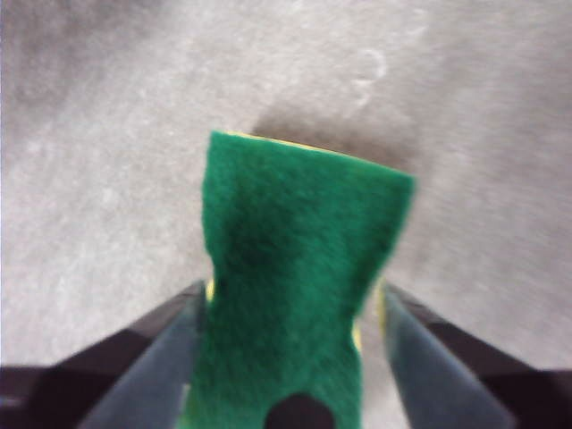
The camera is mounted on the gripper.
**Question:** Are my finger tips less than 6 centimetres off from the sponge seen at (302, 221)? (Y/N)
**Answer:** Y

